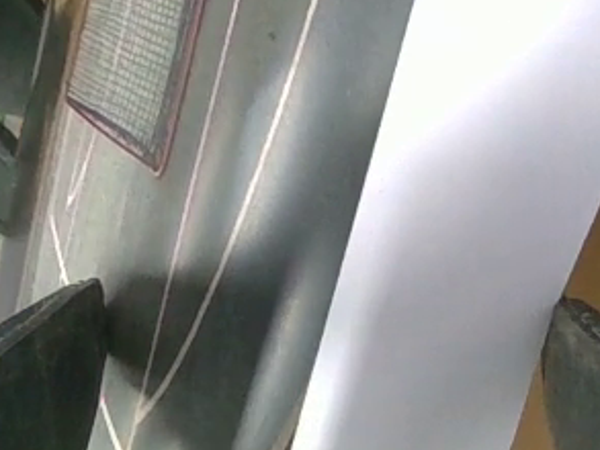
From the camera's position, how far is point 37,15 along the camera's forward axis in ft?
1.084

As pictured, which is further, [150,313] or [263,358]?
[150,313]

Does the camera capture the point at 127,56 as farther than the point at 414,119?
Yes

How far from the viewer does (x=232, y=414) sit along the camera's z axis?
0.432 ft

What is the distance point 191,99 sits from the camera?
0.483 feet

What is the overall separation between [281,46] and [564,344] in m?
0.061

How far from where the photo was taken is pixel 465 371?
124 mm

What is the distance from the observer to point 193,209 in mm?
143

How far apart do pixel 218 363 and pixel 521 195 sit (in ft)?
0.170

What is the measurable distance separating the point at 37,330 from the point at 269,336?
0.032 metres

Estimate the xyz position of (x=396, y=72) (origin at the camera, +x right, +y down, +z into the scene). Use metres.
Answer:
(0.012, -0.020, 0.113)

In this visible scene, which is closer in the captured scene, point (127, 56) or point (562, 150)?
point (562, 150)

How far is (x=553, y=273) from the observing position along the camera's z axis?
4.86 inches

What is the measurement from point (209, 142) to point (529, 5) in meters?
0.055

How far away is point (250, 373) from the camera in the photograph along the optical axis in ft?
0.425

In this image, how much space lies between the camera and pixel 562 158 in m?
0.118

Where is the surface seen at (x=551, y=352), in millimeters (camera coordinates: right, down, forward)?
(40, 20, 138)

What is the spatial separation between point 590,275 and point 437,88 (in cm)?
14.4

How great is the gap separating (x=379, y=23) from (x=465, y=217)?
2.8 cm

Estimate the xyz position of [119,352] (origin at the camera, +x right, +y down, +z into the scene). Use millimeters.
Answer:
(-31, 22, 155)

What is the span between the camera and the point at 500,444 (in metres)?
0.129
